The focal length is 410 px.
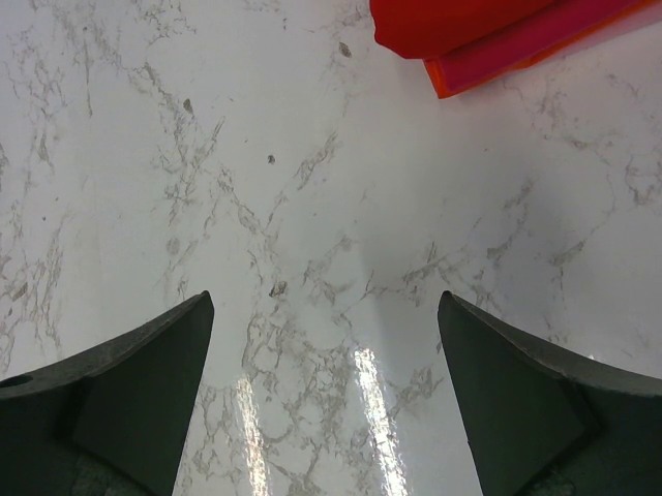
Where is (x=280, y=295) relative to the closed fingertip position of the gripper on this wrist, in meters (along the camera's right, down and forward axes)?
(-0.027, 0.007, 0.092)

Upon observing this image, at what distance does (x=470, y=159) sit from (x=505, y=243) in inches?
1.81

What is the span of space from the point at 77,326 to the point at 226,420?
166 mm

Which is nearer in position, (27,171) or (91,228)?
(91,228)

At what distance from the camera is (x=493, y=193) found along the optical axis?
0.195 meters

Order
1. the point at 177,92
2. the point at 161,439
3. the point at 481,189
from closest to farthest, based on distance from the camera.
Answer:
the point at 161,439
the point at 481,189
the point at 177,92

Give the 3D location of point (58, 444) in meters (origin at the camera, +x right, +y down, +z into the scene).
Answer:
(-0.045, 0.032, 0.066)

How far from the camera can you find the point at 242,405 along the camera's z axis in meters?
0.242

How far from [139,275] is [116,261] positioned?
1.16 inches

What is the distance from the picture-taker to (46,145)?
383mm

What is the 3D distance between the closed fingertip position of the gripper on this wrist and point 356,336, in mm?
74

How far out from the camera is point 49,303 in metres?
0.344

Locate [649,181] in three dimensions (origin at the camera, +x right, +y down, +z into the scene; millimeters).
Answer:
(135, -29, 168)

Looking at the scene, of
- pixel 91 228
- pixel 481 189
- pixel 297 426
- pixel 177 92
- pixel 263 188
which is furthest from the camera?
pixel 91 228

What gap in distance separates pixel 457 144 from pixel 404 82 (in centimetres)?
4.9

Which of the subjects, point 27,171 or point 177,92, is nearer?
point 177,92

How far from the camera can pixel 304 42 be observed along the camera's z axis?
0.261 meters

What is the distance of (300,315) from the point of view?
0.233 meters

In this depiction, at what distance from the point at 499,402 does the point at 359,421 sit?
0.408ft

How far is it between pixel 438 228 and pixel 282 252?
0.093 metres

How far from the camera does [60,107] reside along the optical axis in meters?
0.381

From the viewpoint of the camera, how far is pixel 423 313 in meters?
0.202

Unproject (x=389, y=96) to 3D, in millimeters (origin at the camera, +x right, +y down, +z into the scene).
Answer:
(34, -86, 228)

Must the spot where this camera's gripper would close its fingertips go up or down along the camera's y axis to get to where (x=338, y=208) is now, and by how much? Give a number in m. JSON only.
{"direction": "up", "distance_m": 0.044}

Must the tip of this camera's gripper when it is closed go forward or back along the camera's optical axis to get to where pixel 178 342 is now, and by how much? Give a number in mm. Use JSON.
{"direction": "back", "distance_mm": 32}

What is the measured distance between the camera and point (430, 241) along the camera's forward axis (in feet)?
0.676

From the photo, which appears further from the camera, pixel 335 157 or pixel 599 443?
pixel 335 157
